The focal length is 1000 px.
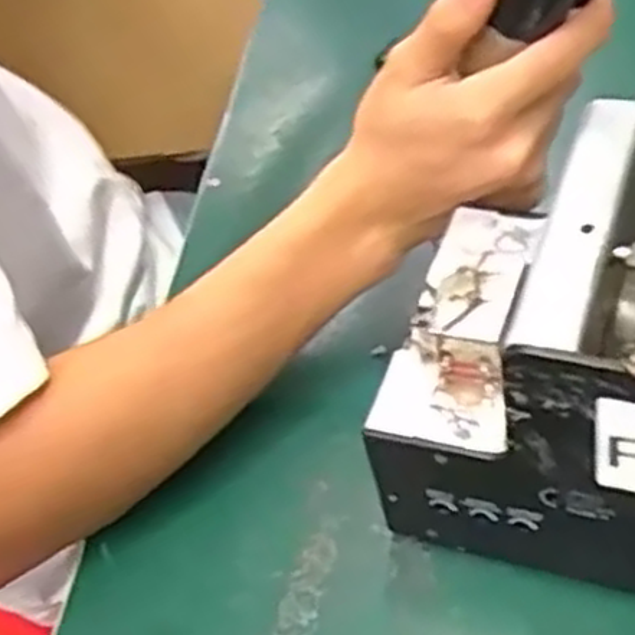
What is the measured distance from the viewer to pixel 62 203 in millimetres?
656

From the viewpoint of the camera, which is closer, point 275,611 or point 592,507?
point 592,507

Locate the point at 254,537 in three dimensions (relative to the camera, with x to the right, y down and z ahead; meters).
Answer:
(-0.027, 0.096, 0.439)

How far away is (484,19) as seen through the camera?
1.292 ft

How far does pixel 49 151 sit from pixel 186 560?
1.093 ft

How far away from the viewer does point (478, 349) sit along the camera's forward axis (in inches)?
14.32

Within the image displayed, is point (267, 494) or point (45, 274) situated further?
point (45, 274)

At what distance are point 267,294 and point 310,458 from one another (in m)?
0.080

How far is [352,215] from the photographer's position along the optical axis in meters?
0.444

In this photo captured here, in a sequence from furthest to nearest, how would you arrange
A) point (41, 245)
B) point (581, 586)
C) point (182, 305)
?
point (41, 245) > point (182, 305) > point (581, 586)

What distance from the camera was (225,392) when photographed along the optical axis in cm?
44.4

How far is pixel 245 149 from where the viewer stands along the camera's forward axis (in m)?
0.603

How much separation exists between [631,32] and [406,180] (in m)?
0.563

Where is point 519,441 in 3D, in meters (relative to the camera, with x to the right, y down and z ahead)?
(0.069, 0.042, 0.337)

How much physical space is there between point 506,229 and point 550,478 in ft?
0.398

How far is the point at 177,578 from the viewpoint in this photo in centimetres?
43.5

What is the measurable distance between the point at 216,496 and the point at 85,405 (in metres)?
0.076

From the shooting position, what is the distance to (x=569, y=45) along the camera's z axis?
1.290ft

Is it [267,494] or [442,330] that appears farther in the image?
[267,494]

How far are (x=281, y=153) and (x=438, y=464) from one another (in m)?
0.277

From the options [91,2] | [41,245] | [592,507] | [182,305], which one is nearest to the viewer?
[592,507]

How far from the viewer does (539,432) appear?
33.0 cm

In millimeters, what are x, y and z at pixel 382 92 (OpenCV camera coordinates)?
(28, -97, 435)
